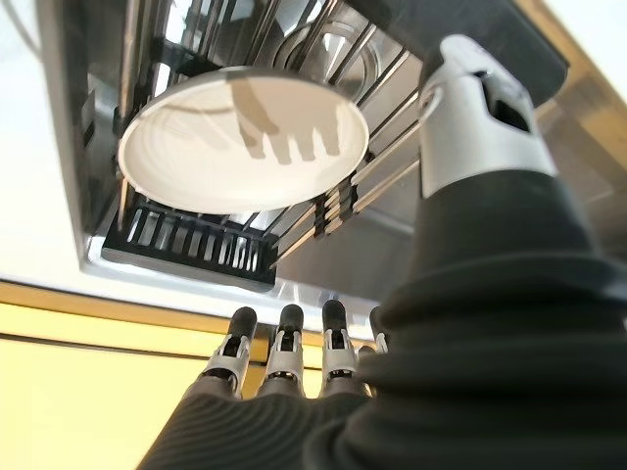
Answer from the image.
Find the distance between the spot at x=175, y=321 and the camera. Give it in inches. 19 inches
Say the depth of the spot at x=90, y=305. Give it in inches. 17 inches
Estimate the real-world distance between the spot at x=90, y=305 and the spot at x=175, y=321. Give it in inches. 5 inches
